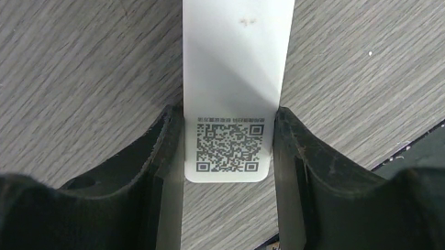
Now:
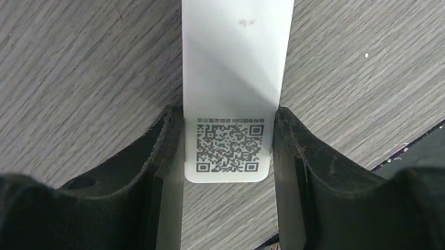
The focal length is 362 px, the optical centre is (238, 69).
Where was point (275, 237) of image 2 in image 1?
[276, 237]
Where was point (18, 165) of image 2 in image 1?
[20, 163]
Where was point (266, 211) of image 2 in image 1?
[268, 210]
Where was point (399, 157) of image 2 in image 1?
[401, 155]
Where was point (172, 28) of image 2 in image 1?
[176, 26]
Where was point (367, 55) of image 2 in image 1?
[371, 53]
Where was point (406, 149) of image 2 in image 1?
[408, 148]
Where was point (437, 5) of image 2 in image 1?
[440, 3]
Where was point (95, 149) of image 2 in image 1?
[98, 147]
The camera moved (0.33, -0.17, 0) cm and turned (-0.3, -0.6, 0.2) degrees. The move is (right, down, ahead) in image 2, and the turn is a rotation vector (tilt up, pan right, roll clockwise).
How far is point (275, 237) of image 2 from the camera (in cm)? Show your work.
In image 1: (276, 237)
Lens distortion: small
Corrected for the turn = (276, 237) rotated by (0.3, 0.6, -0.2) degrees = (280, 235)
Shift in x = 280 − 275 = 5 px, too small to triangulate
Estimated depth ≈ 20.2 cm
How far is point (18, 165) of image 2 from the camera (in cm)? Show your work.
In image 1: (20, 163)
Lens distortion: small
Corrected for the turn = (20, 163) rotated by (0.3, 0.6, -0.2) degrees = (26, 161)
Shift in x = 26 − 18 = 8 px, too small to triangulate
Estimated depth ≈ 16.0 cm
